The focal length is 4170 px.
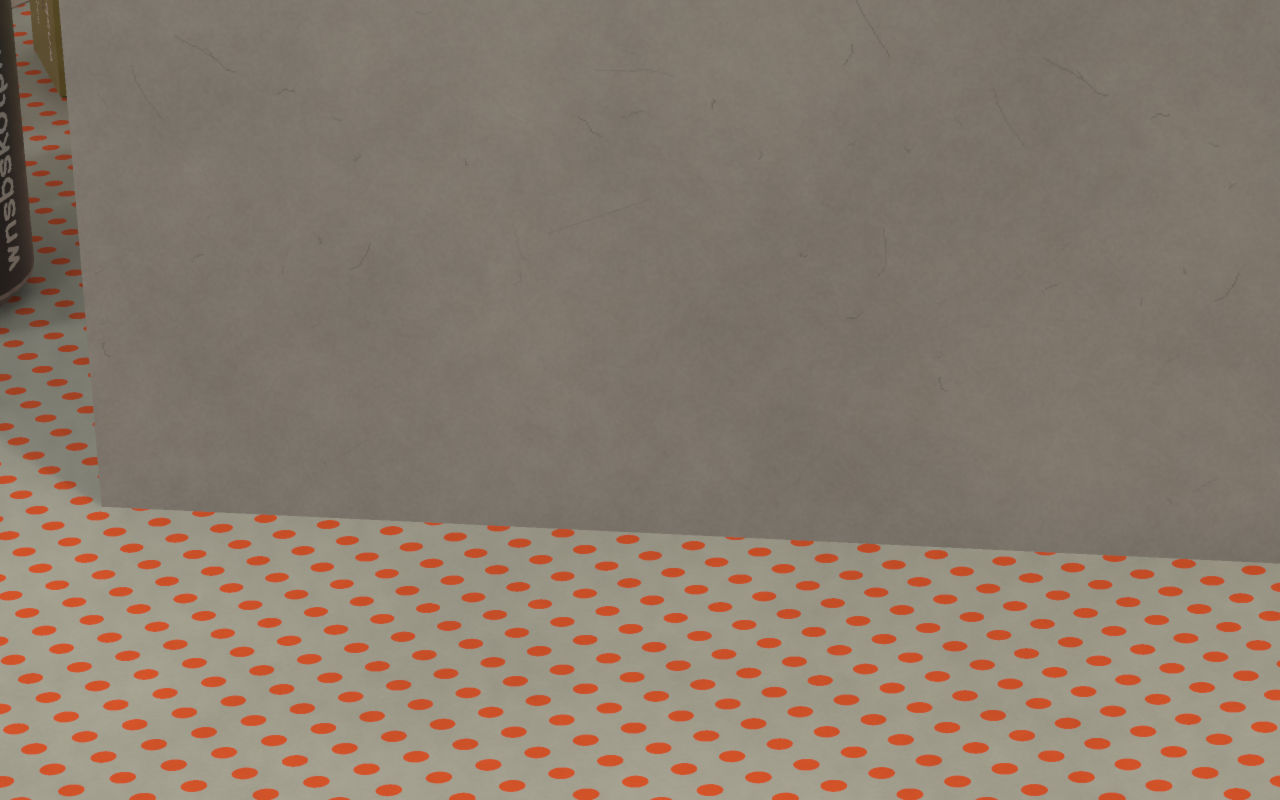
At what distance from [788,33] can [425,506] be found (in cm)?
11.0

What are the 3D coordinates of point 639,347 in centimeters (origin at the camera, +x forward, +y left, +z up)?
(71.6, 0.0, 0.9)

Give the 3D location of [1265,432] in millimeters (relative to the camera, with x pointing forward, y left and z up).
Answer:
(699, -105, -5)

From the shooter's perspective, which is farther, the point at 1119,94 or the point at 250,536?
the point at 250,536

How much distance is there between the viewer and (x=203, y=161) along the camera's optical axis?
2.359 feet

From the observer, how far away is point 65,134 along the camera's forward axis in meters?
0.96

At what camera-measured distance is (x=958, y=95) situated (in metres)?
0.69

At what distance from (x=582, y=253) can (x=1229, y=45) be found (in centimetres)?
11.6

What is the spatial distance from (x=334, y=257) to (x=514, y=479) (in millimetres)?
50

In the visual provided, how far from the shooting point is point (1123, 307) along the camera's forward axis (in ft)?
2.28

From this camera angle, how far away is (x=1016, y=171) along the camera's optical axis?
0.69m

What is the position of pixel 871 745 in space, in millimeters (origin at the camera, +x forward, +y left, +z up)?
(647, -36, -54)

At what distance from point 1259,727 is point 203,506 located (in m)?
0.20

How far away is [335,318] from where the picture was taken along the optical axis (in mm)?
725

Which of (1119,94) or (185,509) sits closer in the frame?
(1119,94)

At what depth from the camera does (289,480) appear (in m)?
0.74

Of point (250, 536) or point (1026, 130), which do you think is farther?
point (250, 536)

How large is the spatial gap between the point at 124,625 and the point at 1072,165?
0.18 meters

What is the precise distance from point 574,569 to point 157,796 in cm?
10.3

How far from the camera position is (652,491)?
2.379ft

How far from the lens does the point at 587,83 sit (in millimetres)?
700
